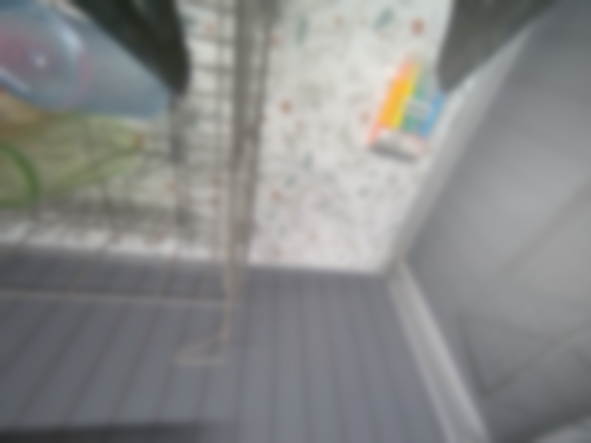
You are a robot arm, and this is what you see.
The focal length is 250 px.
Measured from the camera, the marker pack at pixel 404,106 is 0.368 meters away.
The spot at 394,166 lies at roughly 0.450 meters from the camera.
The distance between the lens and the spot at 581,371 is 0.250 meters.
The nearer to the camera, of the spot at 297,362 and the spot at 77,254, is the spot at 297,362.
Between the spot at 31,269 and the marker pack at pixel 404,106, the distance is 0.747 meters.
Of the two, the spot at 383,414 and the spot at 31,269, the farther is the spot at 31,269.
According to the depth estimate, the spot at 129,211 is 0.485 meters from the camera.
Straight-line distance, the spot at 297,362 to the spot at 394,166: 0.391 meters.
